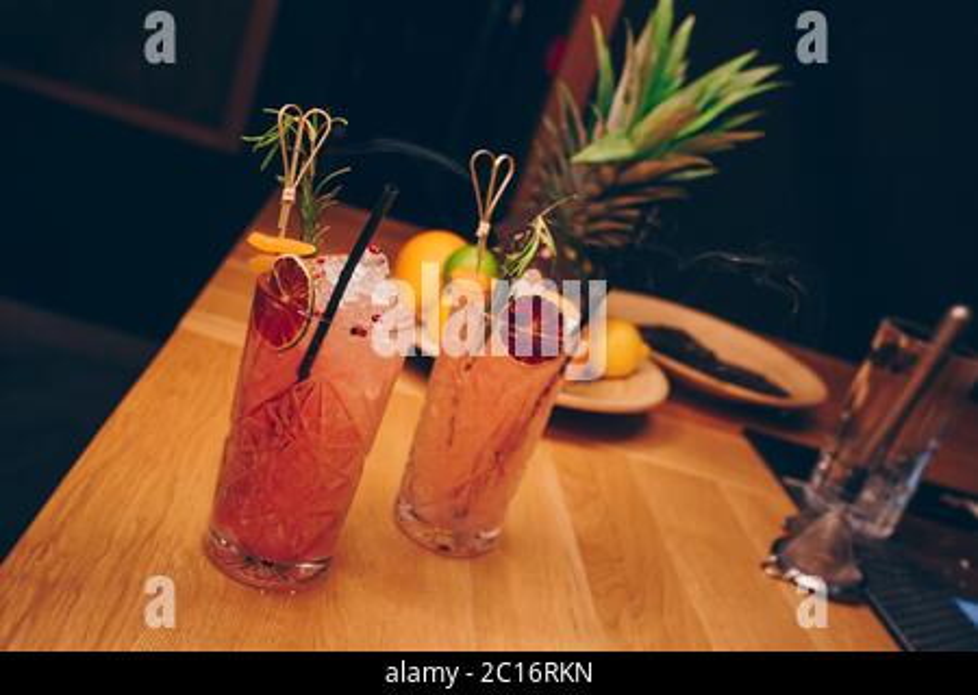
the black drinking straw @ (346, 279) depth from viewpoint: 57 cm
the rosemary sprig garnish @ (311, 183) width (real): 3 cm
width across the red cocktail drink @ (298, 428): 6 cm
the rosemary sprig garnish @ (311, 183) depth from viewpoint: 60 cm
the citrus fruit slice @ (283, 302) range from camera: 60 cm
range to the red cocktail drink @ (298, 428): 61 cm
